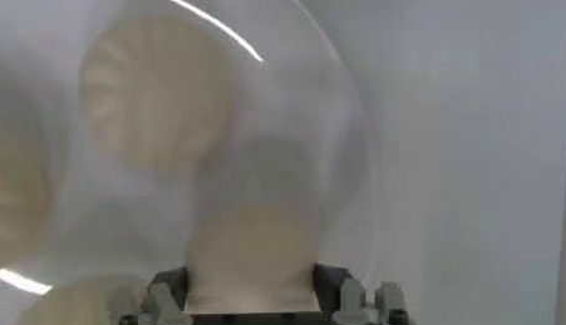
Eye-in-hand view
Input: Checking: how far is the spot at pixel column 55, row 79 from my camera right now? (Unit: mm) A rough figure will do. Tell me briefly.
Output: Maybe 218 millimetres.
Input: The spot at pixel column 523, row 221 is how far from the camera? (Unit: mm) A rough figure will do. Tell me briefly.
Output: About 304 millimetres from the camera.
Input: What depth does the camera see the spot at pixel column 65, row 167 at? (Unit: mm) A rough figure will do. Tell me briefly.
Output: Around 218 millimetres.
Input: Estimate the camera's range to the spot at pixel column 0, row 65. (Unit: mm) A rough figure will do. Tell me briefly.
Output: It's 209 millimetres away.
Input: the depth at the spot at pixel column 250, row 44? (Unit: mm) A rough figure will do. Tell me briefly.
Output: I'd estimate 243 millimetres.
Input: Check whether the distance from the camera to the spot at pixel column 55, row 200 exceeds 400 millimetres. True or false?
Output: False.
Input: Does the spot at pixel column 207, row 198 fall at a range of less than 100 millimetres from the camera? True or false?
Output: False.
